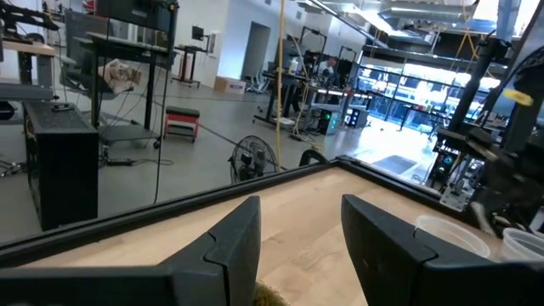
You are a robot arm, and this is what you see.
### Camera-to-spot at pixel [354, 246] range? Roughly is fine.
Around 0.1 meters.

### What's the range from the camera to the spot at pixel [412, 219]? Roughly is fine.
Somewhere near 0.6 meters.

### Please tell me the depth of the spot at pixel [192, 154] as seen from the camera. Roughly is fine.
3.0 meters from the camera.

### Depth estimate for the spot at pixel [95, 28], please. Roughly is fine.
Roughly 2.6 meters from the viewpoint.

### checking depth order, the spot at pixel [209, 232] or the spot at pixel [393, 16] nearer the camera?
The spot at pixel [209, 232] is closer to the camera.

